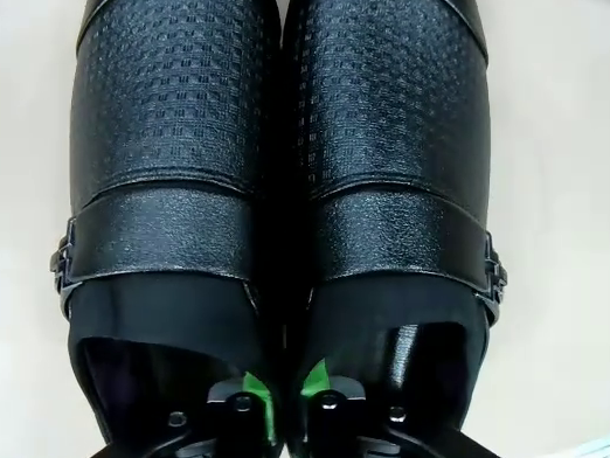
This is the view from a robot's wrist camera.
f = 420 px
How far does pixel 428,456 lie from the point of view of this shot?
8.6 cm
How far does pixel 360,66 lie from the point of view of this shot?
12.4 cm
How far does pixel 572,374 lie from the point of view of this shot?
24.3 cm
How far does pixel 221,60 lie from the point of view of this shot?
12.1 cm
How far does pixel 450,173 lie from the point of view of this shot?
12.4 cm
How far does pixel 444,303 lie from the point of view of this shot?
10.7 cm
How far back from the lens is pixel 78,11?
16.1 cm
how far pixel 360,66 from pixel 444,303
7.4 cm
